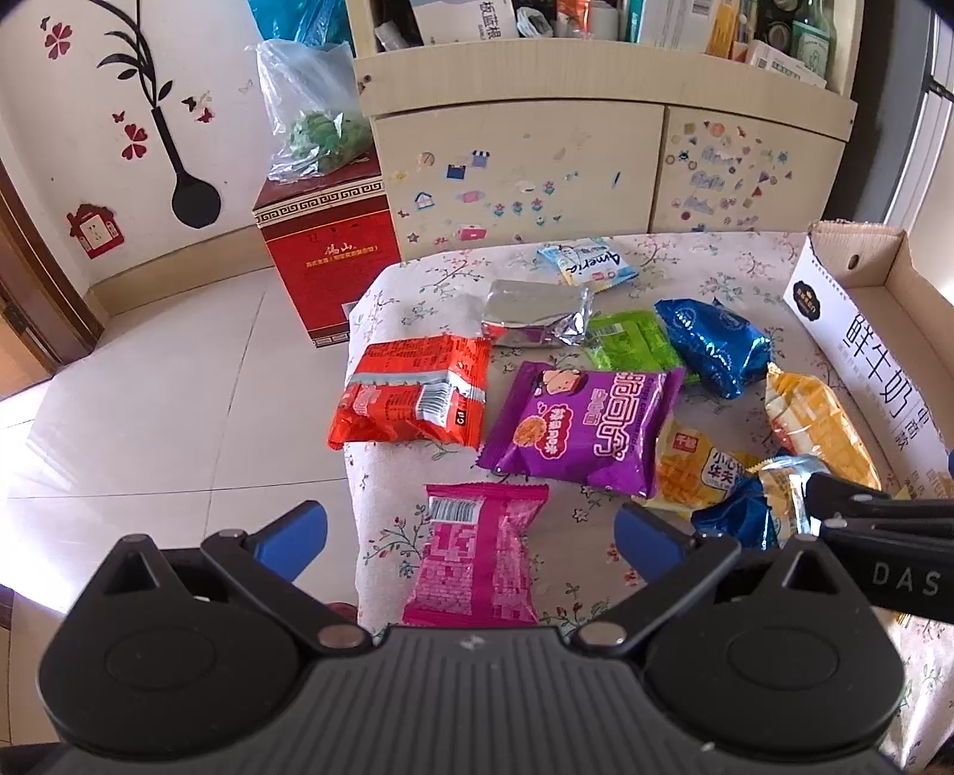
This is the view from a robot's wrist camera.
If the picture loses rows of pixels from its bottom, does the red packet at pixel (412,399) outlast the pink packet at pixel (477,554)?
Yes.
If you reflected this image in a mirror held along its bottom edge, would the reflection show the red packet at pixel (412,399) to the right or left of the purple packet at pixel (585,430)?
Left.
